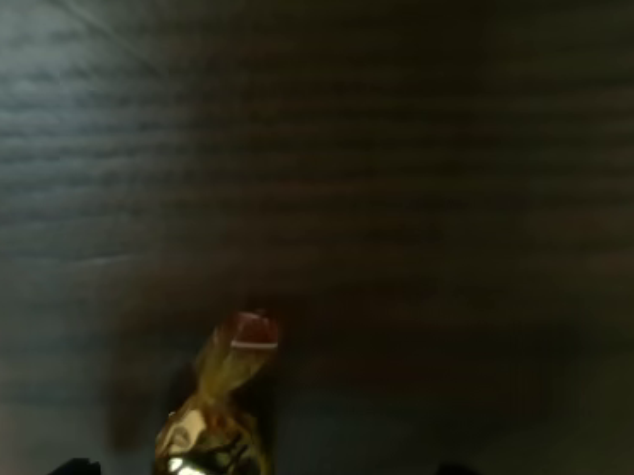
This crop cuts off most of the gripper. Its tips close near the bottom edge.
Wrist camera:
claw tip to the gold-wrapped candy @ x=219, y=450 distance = 12 mm
